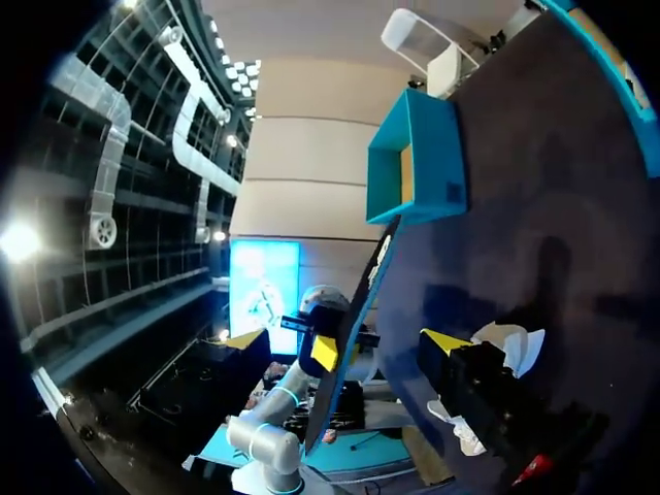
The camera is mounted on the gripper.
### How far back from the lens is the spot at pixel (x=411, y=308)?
26.7 inches

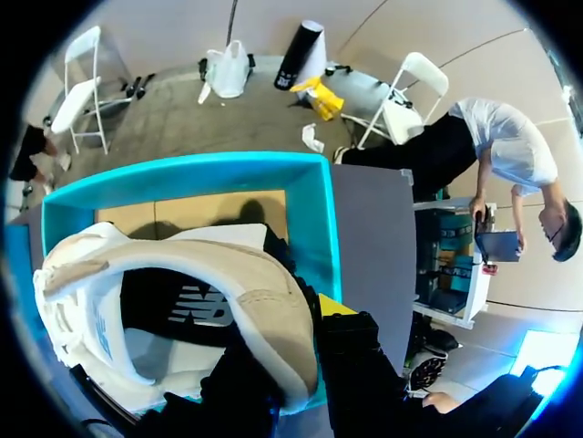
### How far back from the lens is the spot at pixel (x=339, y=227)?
13.4 inches

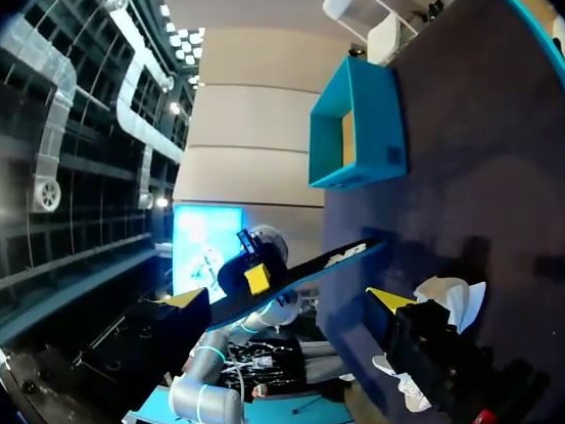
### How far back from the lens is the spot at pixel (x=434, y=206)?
13.5 inches

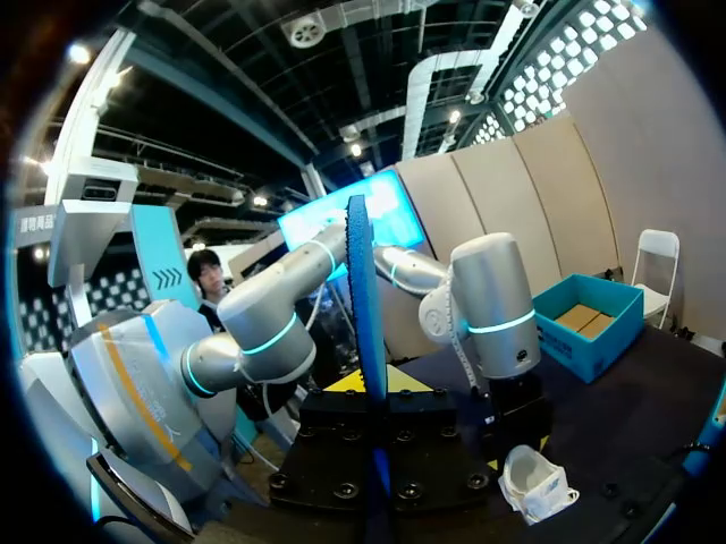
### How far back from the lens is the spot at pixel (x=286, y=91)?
118.4 inches

